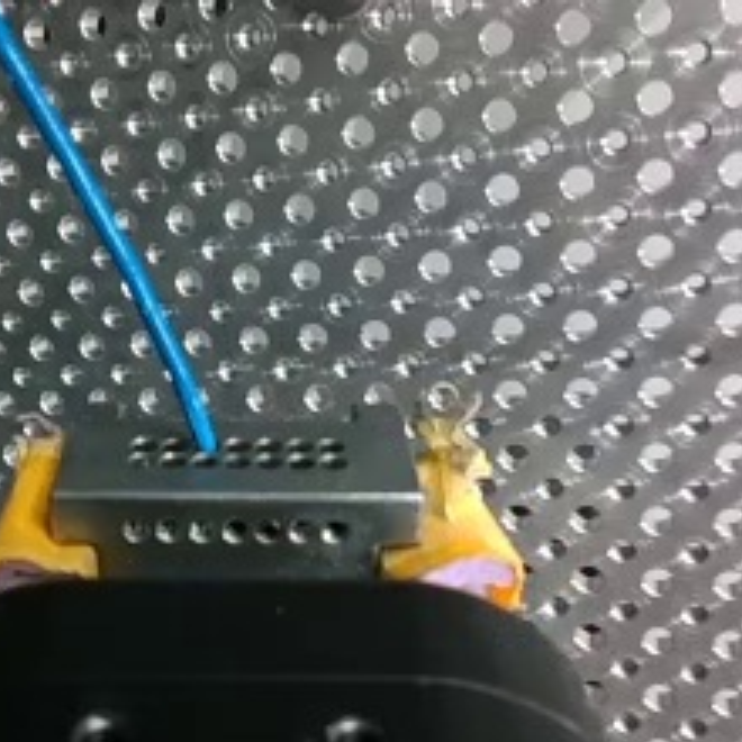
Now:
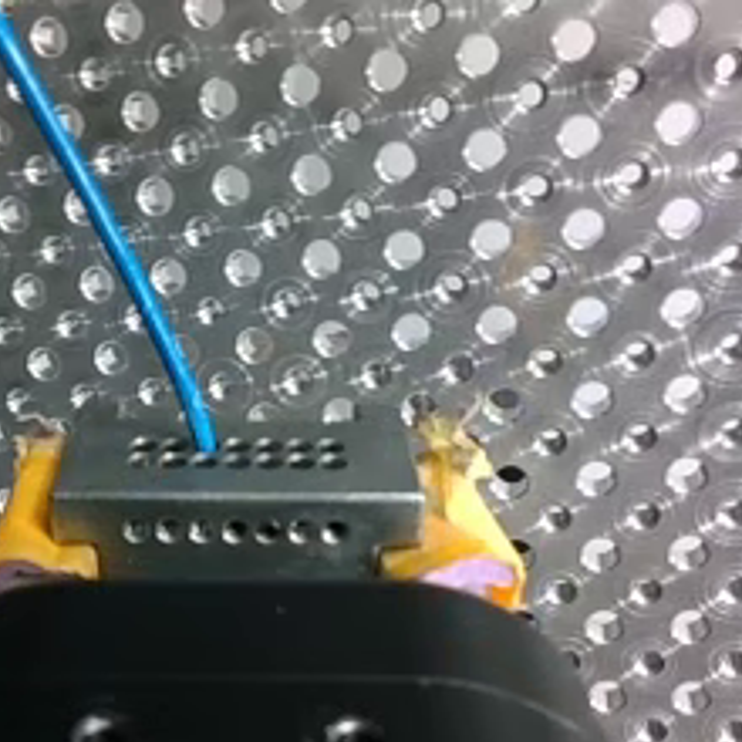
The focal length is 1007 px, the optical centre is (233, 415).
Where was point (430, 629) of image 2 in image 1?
on the gripper
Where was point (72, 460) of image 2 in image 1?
on the gripper
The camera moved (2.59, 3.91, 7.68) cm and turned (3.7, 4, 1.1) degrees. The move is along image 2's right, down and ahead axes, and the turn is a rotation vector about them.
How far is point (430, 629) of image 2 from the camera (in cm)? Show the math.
In image 1: it moves with the camera, so can't triangulate
Estimated depth ~ 8.4 cm
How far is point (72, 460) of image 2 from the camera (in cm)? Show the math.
In image 1: it moves with the camera, so can't triangulate
Estimated depth ~ 13.2 cm
